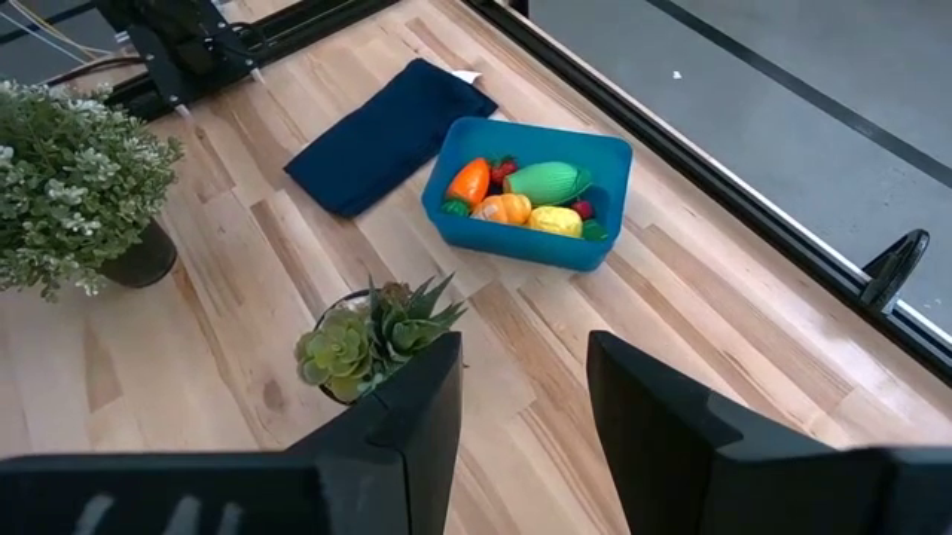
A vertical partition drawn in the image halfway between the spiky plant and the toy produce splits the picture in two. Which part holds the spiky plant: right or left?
left

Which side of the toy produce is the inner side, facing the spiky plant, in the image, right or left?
left

